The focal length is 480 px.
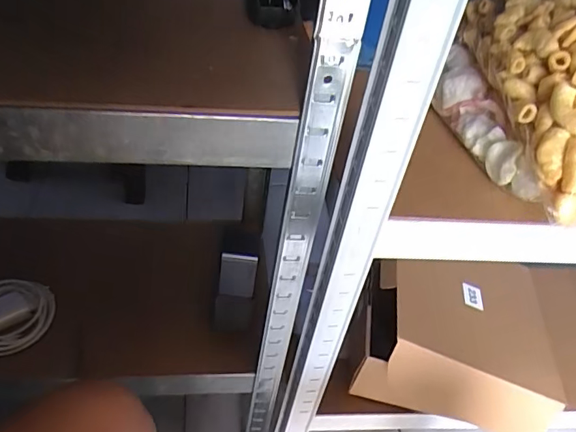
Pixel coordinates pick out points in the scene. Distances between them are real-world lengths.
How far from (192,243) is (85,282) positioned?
0.737 feet

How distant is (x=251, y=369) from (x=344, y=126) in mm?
381

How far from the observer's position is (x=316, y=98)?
0.369 metres

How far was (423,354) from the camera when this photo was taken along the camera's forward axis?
623 mm

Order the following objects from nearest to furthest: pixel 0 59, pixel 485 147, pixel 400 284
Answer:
pixel 485 147 → pixel 400 284 → pixel 0 59

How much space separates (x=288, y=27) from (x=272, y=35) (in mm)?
43

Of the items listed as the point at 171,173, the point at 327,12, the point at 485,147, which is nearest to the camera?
the point at 327,12

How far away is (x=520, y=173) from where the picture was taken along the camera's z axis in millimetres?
458

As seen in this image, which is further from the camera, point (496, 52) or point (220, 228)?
point (220, 228)

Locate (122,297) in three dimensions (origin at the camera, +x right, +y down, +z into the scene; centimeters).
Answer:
(-31.2, 15.5, 89.6)

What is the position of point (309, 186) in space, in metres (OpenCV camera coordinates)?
(0.019, -0.026, 0.426)

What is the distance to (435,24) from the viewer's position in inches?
12.13

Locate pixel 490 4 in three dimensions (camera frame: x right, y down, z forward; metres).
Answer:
(0.209, -0.219, 0.508)

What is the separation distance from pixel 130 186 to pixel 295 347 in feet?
2.662

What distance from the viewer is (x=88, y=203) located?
1.317 metres

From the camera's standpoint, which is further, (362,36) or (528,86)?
(528,86)

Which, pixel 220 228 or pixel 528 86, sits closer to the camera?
pixel 528 86

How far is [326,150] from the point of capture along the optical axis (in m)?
0.405

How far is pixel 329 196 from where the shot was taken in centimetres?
43.7

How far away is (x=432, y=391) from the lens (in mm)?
658

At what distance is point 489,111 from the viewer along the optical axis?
1.625ft

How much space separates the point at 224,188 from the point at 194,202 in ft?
0.354

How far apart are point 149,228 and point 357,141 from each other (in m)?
0.527
